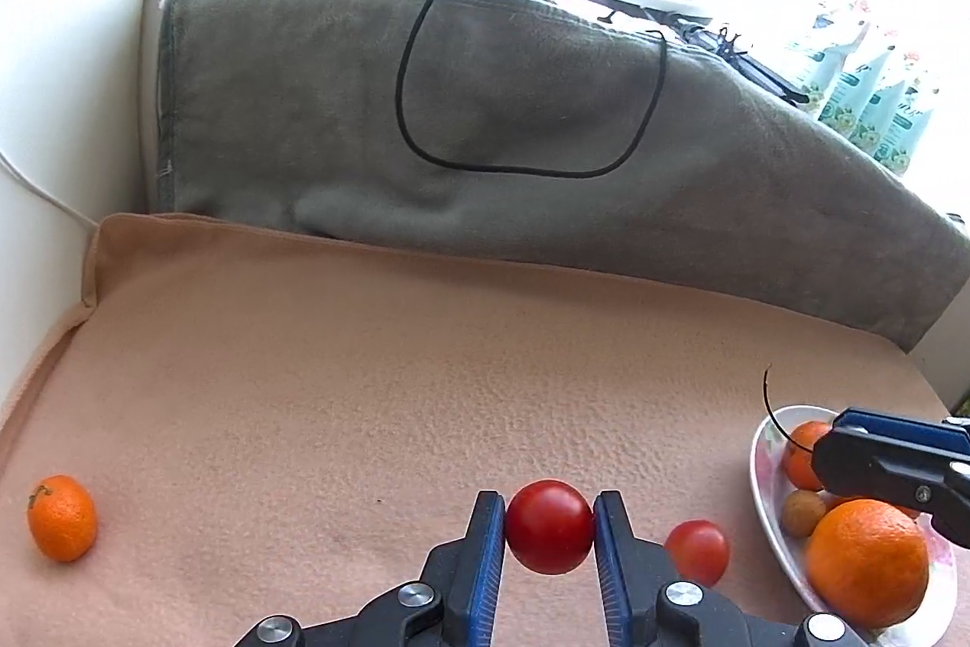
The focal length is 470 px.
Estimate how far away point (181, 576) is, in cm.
13.2
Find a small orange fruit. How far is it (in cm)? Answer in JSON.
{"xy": [866, 554], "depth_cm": 16.7}
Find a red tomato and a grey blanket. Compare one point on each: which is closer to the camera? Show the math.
Red tomato: pixel (548, 523), depth ≈ 11.1 cm
Grey blanket: pixel (734, 195), depth ≈ 30.4 cm
Compare the depths: 11.1 < 30.4
Answer: red tomato
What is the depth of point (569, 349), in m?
0.30
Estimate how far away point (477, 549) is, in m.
0.10
